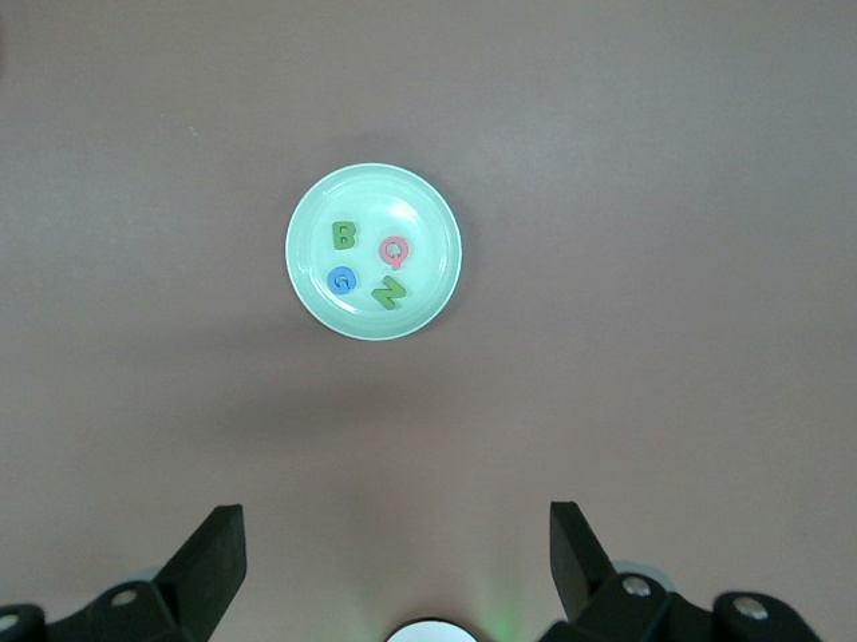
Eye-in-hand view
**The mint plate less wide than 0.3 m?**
yes

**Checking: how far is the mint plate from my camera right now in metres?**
0.591 m

